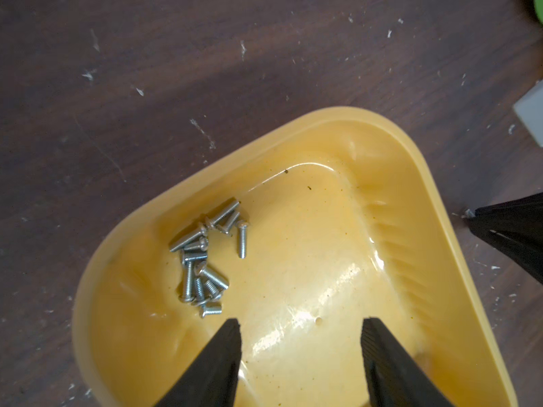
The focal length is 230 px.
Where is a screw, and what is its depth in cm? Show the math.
Pixel: (202, 270)
Edge pixels: (197, 265), (228, 283)
Size in the image = sqrt((228 - 197)**2 + (283 - 265)**2) = 36 px
True size ~ 2.3 cm
Depth = focal length * true size / size in the image = 230 * 2.3 / 36 = 14.7 cm
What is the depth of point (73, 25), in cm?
12.7
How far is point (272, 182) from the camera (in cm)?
15.9
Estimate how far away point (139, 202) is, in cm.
14.1
